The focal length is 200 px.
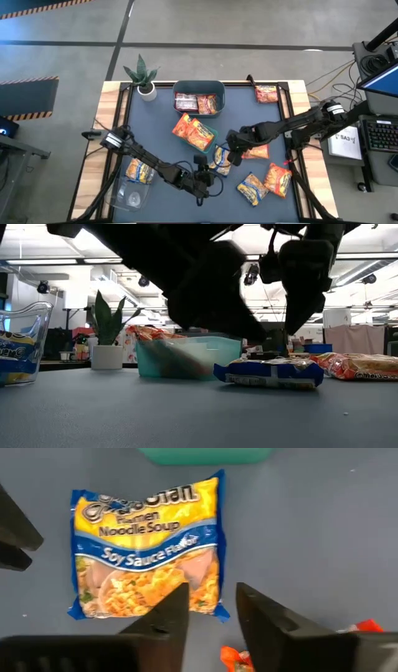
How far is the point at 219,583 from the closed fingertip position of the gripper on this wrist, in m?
0.05

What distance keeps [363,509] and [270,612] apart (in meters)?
0.15

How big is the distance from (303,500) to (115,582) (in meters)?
0.17

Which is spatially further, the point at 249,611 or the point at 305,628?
the point at 249,611

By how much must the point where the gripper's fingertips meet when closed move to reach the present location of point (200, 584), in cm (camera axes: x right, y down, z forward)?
(-0.8, 0.1, 4.5)

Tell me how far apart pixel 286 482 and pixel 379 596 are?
0.396ft

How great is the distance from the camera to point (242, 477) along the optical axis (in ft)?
0.58

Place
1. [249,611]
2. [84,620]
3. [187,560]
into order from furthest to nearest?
[84,620]
[187,560]
[249,611]

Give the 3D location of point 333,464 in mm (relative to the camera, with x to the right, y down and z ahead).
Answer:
(113, -78, 166)

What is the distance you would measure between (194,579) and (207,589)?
0.52 inches

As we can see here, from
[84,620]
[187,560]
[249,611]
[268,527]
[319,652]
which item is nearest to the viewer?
[319,652]

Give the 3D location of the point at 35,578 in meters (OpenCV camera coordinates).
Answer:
(-0.170, 0.020, 0.210)

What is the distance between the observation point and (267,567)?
17.6cm

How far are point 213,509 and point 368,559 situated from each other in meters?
0.14

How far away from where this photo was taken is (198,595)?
0.15 m

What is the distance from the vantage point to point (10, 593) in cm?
21.5

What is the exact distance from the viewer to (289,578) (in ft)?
0.57

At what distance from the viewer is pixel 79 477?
200 mm

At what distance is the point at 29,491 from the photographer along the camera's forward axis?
20.9cm

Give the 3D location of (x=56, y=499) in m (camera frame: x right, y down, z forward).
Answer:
(-0.143, -0.060, 0.205)

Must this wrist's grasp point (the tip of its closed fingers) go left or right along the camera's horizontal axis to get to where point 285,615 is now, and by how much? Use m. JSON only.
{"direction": "right", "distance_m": 0.020}

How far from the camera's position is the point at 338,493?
16.6 cm

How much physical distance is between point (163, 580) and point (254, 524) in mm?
91

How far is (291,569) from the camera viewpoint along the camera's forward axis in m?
0.17

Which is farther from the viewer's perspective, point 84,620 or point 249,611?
point 84,620

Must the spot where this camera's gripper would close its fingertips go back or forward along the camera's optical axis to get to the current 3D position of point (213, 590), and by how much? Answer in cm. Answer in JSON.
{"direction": "forward", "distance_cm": 4.6}

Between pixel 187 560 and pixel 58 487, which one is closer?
pixel 187 560
